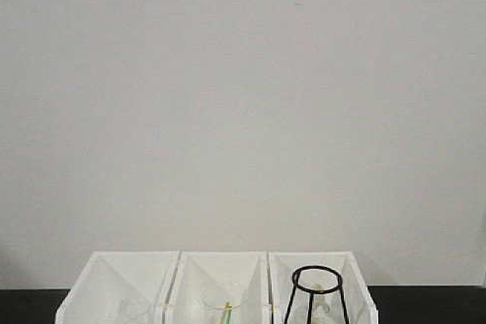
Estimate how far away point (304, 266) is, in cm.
88.3
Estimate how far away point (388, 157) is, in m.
0.88
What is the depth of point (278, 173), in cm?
89.3
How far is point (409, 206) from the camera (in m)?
0.92
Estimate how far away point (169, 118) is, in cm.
84.6
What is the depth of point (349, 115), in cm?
85.0
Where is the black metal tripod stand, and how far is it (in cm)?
(296, 275), 88.8 cm
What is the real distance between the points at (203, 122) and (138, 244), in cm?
27.0
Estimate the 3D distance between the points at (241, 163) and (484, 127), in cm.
43.8
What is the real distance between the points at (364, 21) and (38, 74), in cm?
55.0
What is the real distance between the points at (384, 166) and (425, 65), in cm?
18.1
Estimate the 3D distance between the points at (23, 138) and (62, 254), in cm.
23.3
